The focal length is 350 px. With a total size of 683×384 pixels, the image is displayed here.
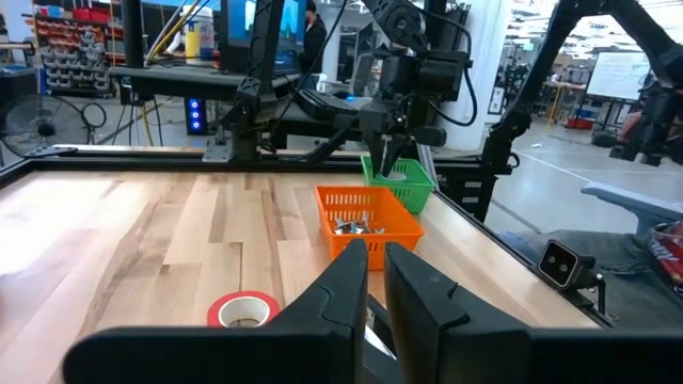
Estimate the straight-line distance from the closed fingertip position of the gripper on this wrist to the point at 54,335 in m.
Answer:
0.316

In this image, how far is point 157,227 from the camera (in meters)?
0.453

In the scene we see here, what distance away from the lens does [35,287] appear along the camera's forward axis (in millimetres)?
326

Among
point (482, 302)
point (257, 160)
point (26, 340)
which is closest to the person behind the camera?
point (482, 302)

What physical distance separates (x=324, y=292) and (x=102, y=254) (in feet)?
1.365

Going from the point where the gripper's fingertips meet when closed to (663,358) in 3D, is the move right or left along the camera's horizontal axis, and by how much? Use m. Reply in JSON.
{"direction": "right", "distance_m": 0.023}

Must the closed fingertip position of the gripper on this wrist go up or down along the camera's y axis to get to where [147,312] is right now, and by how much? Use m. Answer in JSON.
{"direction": "down", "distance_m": 0.089}

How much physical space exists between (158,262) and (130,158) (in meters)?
0.340

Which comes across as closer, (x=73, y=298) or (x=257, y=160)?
(x=73, y=298)

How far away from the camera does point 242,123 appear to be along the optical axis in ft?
2.141

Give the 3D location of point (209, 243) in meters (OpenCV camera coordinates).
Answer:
(-0.170, 0.061, 0.433)

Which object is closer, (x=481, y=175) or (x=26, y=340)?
(x=26, y=340)

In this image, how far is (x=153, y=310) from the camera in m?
0.318

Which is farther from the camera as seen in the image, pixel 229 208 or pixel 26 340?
pixel 229 208

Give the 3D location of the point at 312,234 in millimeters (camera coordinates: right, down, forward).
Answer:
(-46, 55, 486)

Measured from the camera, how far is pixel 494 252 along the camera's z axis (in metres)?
0.491

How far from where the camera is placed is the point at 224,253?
417 mm

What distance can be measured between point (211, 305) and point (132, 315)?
0.074 meters

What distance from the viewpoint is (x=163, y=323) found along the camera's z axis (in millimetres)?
306

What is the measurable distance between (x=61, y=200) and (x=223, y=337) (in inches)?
23.42

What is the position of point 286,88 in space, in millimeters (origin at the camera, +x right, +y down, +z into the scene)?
(-153, -281, 905)

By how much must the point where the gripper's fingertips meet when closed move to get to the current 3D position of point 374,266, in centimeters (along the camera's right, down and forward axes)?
(2.5, 6.5, 30.1)

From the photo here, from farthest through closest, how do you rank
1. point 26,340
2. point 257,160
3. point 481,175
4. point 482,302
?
point 481,175 → point 257,160 → point 26,340 → point 482,302

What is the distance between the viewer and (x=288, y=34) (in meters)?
1.045

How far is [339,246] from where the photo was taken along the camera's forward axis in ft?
1.275

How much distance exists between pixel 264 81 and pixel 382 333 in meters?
0.504
